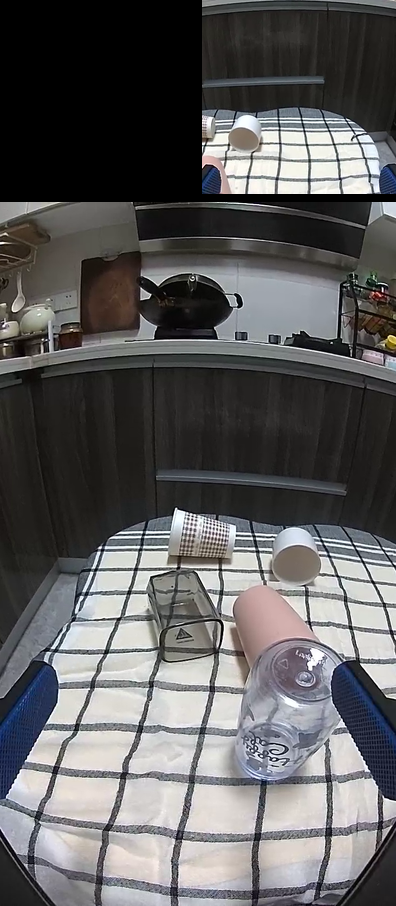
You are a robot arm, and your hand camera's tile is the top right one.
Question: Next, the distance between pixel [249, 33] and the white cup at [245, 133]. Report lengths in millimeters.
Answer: 589 mm

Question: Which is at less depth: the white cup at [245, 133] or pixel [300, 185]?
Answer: pixel [300, 185]

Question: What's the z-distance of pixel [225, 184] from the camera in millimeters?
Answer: 315 mm

